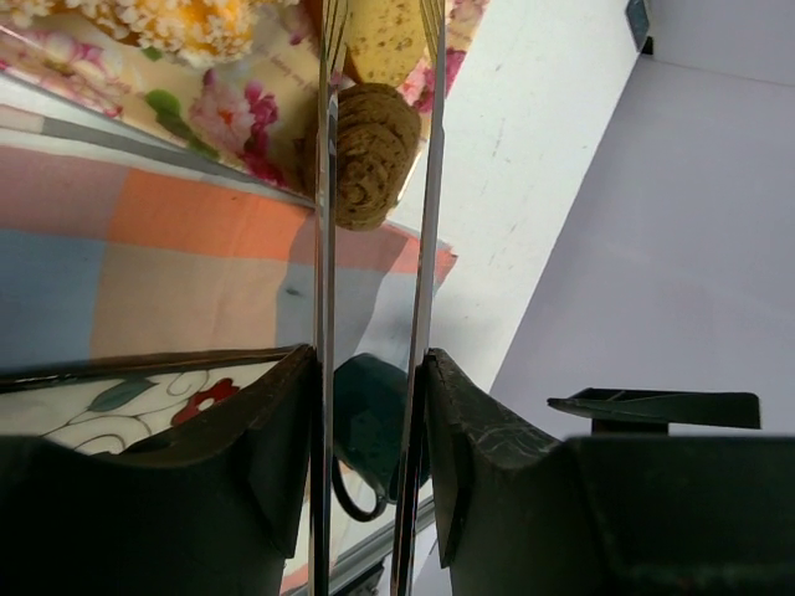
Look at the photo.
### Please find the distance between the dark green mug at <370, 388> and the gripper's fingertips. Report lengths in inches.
8.7

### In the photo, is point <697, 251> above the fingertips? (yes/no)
Yes

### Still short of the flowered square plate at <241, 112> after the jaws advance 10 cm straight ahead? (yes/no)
Yes

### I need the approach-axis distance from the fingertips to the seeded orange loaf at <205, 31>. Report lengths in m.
0.046

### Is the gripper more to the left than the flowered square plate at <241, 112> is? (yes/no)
No

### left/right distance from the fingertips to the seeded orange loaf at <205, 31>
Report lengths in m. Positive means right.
-0.040

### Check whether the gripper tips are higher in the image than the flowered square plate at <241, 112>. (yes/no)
No

